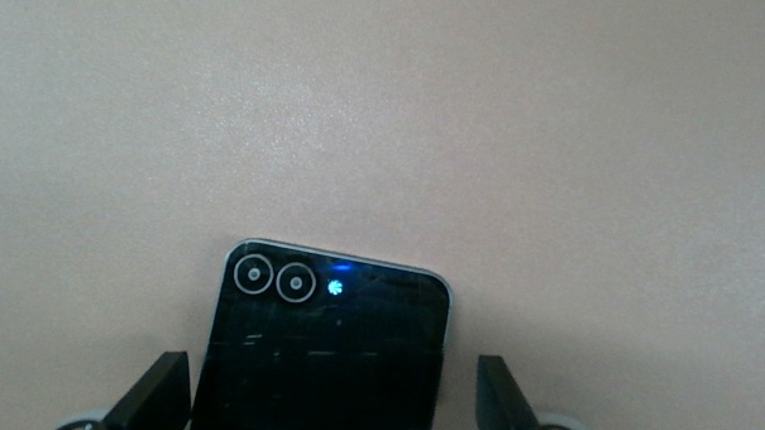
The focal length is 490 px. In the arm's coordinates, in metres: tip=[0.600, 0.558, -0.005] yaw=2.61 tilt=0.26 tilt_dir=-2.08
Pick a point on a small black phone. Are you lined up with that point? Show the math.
Small black phone: at (320, 382)
Going straight down, the gripper lands at: (337, 367)
Error right in the image ≈ -0.004 m
Error up in the image ≈ -0.003 m
Image right, in the arm's axes = (cos(yaw), sin(yaw)) = (cos(2.61), sin(2.61)) = (-0.862, 0.507)
Image up, in the arm's axes = (-sin(yaw), cos(yaw)) = (-0.507, -0.862)
Move = error right * image right + error up * image up = -0.004 * (-0.862, 0.507) + (-0.003) * (-0.507, -0.862) = (0.005, 0.001) m
New position = tip + move = (0.600, 0.558) + (0.005, 0.001) = (0.605, 0.559) m
Distance to move = sqrt(0.005^2 + 0.001^2) = 0.005 m
Lined up (within 0.02 m)? 0.005 < 0.02, so yes
